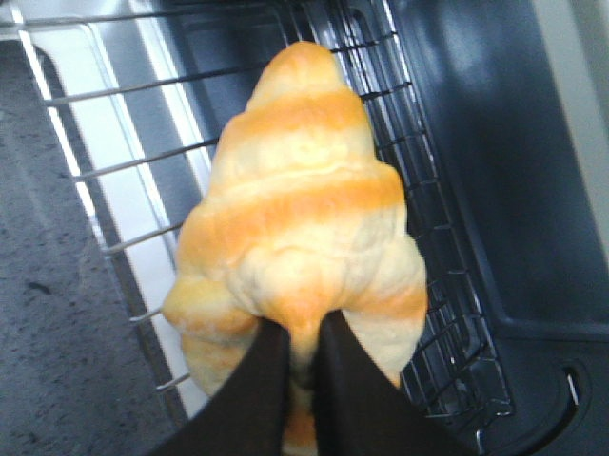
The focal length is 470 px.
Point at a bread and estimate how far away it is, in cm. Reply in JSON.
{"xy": [295, 237], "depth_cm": 11.1}
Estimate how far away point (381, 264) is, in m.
0.120
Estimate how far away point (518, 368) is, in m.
0.277
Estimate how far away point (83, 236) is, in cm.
20.4
